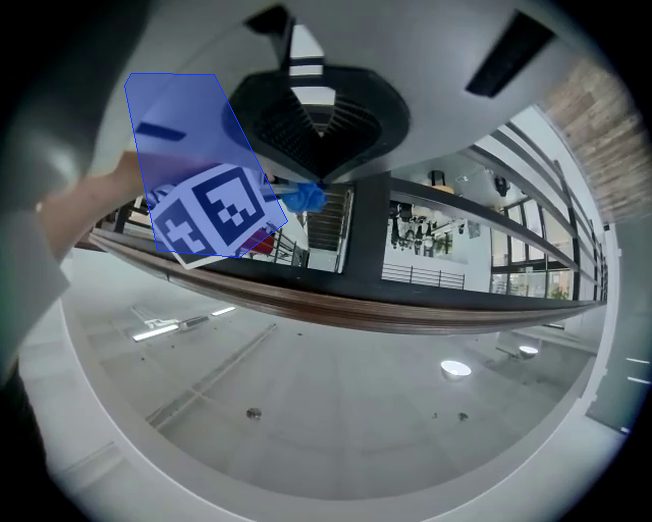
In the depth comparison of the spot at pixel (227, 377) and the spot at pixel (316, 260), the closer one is the spot at pixel (227, 377).
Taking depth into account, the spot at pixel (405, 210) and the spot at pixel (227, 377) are seven hundred thirty-eight centimetres apart.
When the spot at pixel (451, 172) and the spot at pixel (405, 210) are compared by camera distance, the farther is the spot at pixel (405, 210).
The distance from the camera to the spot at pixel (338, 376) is three hundred thirty-five centimetres.
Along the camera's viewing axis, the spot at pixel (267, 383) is two hundred sixty-five centimetres out.
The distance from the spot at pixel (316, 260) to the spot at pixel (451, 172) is six hundred fifty-five centimetres.
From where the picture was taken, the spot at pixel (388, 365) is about three hundred eighty-six centimetres away.
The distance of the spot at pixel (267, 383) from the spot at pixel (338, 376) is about one hundred seventy-seven centimetres.
